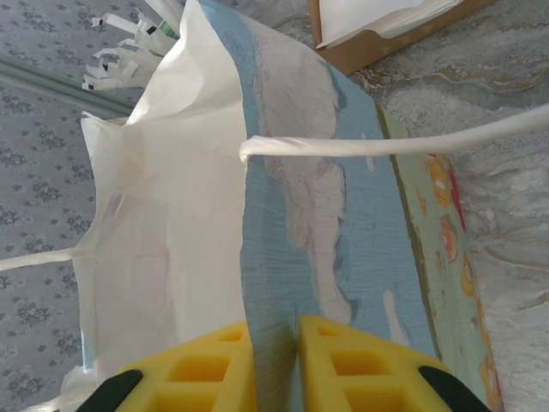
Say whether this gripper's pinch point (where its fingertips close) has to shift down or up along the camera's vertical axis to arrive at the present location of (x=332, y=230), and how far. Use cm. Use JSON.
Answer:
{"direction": "up", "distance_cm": 2.7}

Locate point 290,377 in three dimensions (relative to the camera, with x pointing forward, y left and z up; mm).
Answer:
(85, -4, -43)

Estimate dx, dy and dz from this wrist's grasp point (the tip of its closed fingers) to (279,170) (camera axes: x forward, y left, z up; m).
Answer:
(0.005, 0.000, 0.046)

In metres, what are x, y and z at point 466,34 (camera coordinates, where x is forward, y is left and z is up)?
(0.306, -0.176, 0.159)

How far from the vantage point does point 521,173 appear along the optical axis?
0.26m

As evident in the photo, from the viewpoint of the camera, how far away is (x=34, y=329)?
0.59 m

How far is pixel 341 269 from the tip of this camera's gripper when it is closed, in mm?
35

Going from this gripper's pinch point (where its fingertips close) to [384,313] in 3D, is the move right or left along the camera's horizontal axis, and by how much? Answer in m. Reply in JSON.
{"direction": "right", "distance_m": 0.042}

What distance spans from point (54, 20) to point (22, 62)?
0.14 metres

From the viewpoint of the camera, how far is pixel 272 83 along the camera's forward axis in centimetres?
10.5

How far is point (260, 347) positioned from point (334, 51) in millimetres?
336

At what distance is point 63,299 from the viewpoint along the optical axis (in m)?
0.63

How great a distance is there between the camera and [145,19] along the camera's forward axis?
0.30 metres

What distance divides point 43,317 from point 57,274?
79 mm

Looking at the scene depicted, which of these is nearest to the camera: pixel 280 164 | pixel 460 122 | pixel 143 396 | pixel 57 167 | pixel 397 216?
pixel 143 396

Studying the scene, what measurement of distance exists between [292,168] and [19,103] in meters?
0.79

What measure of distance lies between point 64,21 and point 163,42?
0.42m

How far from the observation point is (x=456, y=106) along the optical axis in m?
0.30

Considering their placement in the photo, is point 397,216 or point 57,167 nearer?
point 397,216

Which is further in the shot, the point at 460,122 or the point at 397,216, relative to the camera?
the point at 460,122

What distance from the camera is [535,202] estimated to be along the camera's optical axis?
254mm

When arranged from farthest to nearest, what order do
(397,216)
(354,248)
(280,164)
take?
1. (397,216)
2. (354,248)
3. (280,164)

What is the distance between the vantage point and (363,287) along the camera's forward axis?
4.90 inches

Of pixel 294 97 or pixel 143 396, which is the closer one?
pixel 143 396

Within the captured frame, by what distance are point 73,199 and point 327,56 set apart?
1.974 feet

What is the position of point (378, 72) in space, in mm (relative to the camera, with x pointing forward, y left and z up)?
(364, -112, 146)

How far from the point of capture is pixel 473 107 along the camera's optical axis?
0.29 metres
